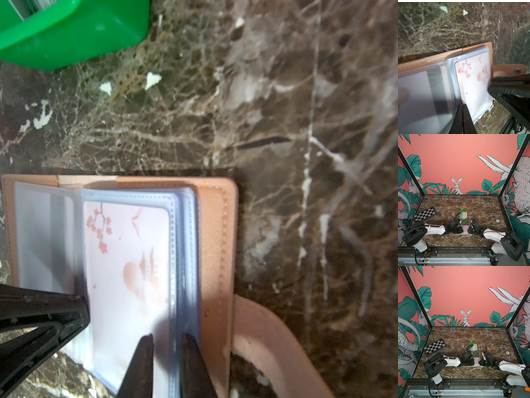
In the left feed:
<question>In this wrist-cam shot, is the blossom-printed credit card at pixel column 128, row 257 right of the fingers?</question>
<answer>No</answer>
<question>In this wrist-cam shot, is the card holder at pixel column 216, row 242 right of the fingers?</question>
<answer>Yes</answer>
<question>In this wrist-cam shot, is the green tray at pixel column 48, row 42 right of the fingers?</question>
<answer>No</answer>
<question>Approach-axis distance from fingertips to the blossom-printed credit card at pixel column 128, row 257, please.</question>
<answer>About 22 millimetres</answer>
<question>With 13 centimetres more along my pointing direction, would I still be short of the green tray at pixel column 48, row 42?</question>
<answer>No</answer>
